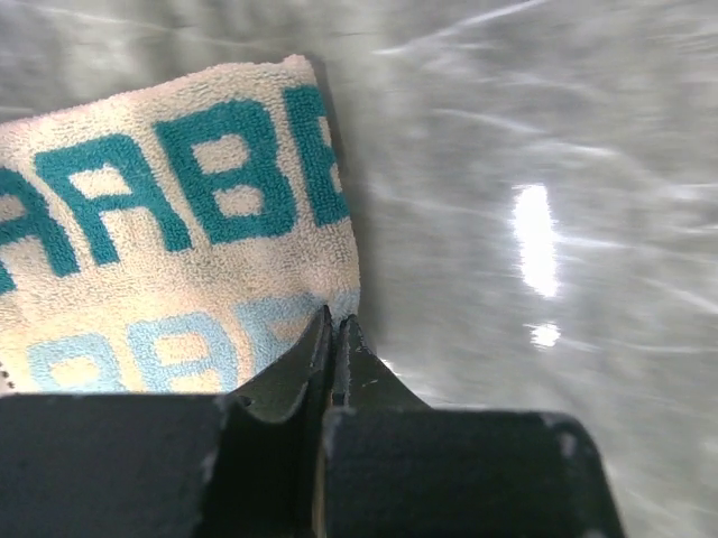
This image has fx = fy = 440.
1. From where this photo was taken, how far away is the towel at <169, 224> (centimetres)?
14.7 cm
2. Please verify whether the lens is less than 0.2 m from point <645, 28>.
yes
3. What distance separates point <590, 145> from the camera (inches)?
5.4 in
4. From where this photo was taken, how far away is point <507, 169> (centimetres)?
14.2 cm
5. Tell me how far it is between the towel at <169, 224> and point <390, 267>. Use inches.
3.0 in
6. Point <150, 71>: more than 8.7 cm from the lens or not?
yes
